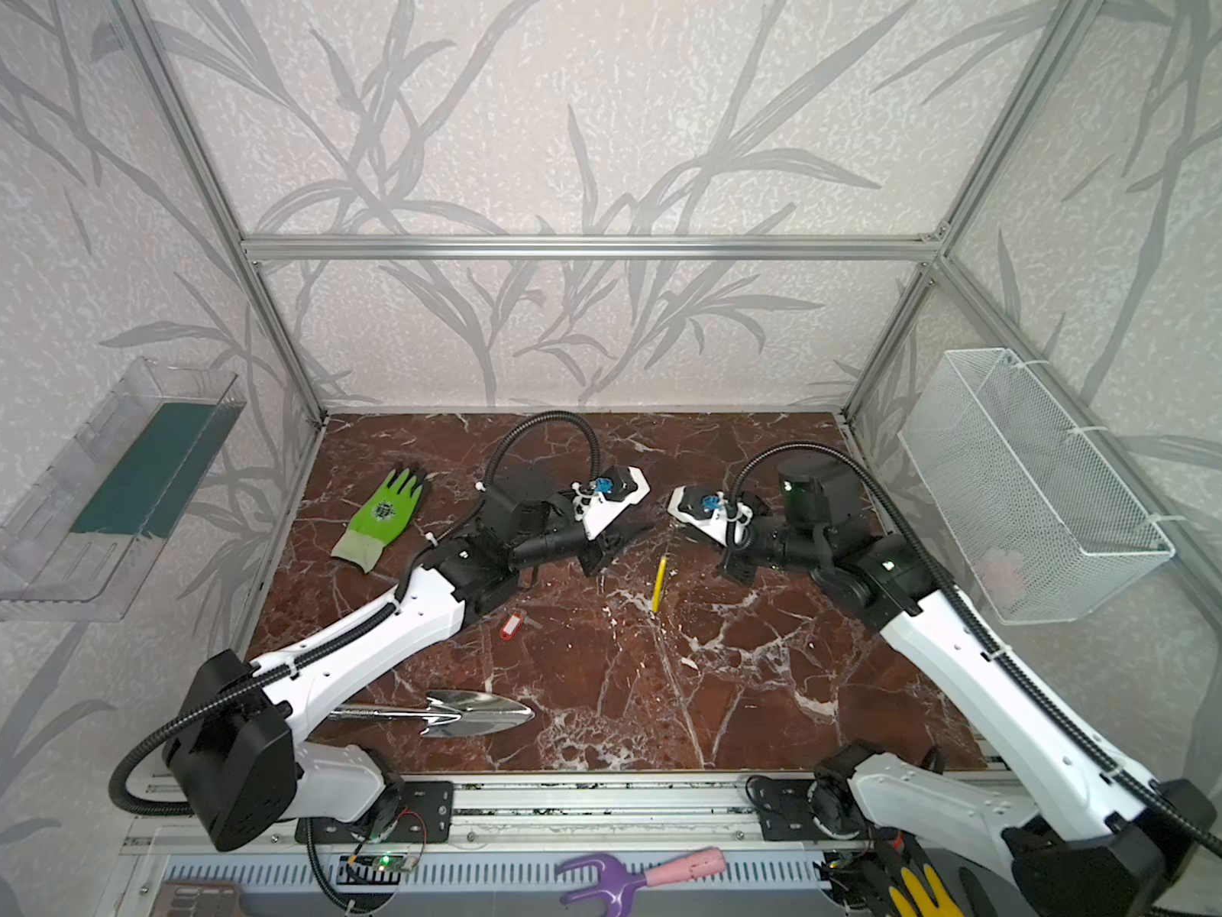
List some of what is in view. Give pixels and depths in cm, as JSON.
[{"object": "small red key cap", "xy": [515, 622], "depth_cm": 92.6}, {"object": "aluminium base rail", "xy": [522, 813], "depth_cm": 76.6}, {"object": "green work glove", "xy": [384, 516], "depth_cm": 104.8}, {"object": "silver garden trowel", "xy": [444, 714], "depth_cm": 83.7}]
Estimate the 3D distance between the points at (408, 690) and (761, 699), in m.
0.539
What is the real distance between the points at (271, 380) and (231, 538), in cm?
32.1
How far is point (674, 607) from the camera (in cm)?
95.2
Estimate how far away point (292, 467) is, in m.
1.196
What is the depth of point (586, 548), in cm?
64.9
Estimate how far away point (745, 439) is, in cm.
120.1
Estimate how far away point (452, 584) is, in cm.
54.7
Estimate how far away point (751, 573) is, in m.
0.658
